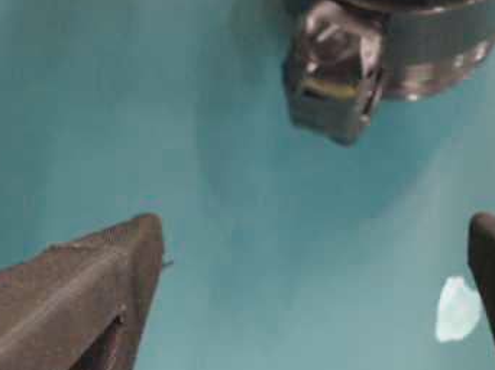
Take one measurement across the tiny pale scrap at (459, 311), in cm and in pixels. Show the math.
Real size ≈ 1.9 cm
Edges: (459, 275), (459, 341)
Size in pixels = 341 − 275 = 66 px
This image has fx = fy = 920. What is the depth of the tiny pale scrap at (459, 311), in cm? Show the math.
Depth = focal length × real size / size in pixels = 920 × 1.9 / 66 = 26.5 cm
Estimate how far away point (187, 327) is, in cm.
26.1
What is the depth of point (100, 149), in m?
0.278
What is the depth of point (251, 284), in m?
0.265
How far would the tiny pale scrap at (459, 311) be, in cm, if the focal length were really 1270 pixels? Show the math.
Depth = focal length × real size / size in pixels = 1270 × 1.9 / 66 = 36.6 cm
